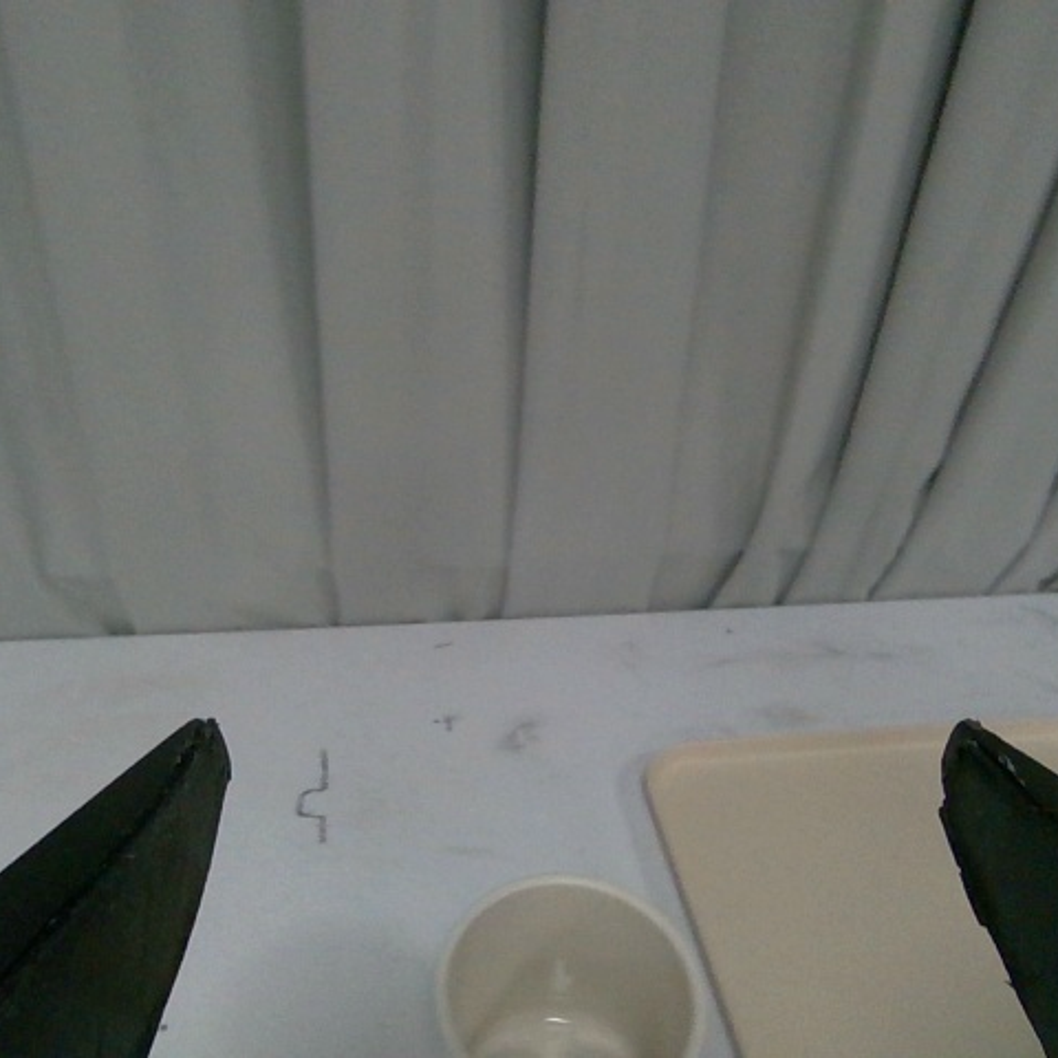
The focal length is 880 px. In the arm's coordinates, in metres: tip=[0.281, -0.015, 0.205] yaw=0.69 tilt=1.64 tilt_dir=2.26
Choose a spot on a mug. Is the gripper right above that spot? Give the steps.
Mug: at (569, 984)
Going straight down, the gripper lands: below the picture
Gap right in the picture ≈ 0.039 m
Gap up in the picture ≈ 0.169 m
Picture right, in the arm's axes = (cos(yaw), sin(yaw)) = (cos(0.69), sin(0.69)) = (0.771, 0.637)
Picture up, in the arm's axes = (-sin(yaw), cos(yaw)) = (-0.637, 0.771)
Move = gap right × picture right + gap up × picture up = 0.039 × (0.771, 0.637) + 0.169 × (-0.637, 0.771) = (-0.078, 0.155) m
New position = tip + move = (0.281, -0.015) + (-0.078, 0.155) = (0.203, 0.140) m
Distance to move = √((-0.078)² + 0.155²) = 0.174 m
Lined up (within 0.02 m)? 0.174 ≥ 0.02, so no
